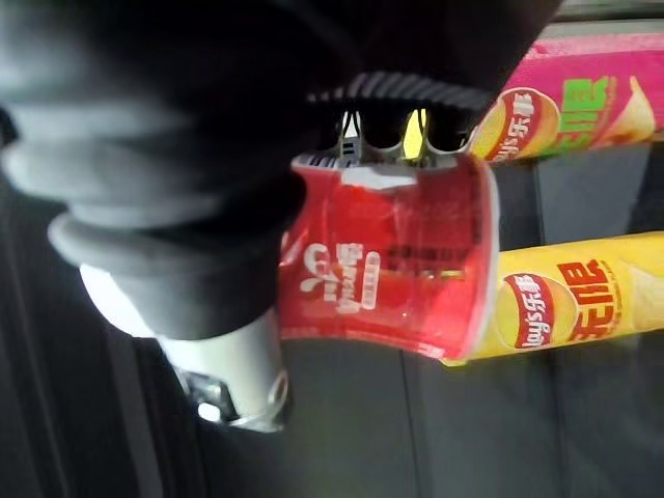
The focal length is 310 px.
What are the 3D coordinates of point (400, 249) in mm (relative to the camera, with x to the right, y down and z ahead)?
(23, -4, 93)

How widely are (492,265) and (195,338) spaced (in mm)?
82

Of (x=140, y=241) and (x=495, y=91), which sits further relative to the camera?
(x=495, y=91)

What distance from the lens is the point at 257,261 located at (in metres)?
0.061

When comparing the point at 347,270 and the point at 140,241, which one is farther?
the point at 347,270

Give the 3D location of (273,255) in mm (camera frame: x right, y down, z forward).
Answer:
(-10, -1, 65)

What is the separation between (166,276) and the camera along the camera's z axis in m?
0.056

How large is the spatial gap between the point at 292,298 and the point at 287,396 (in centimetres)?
2.9

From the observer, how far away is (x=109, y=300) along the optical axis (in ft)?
0.255

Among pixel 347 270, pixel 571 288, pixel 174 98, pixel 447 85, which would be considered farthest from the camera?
pixel 571 288

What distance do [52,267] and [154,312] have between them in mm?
243

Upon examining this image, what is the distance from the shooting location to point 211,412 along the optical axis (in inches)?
3.22

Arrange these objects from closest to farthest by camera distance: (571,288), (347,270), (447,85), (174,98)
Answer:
1. (174,98)
2. (447,85)
3. (347,270)
4. (571,288)

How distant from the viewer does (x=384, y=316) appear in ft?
0.316

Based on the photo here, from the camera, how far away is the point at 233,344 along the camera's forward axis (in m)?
0.071

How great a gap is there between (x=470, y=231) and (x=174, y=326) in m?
0.081

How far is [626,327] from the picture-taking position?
0.188 metres

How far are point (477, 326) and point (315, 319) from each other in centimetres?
4.8

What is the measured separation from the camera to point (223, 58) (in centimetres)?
4.0

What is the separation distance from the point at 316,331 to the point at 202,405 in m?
0.037

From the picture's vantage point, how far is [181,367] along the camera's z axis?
7.5 cm

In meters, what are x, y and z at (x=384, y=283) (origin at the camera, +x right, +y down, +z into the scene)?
(0.018, 0.007, 0.094)

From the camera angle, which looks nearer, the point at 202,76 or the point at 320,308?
the point at 202,76
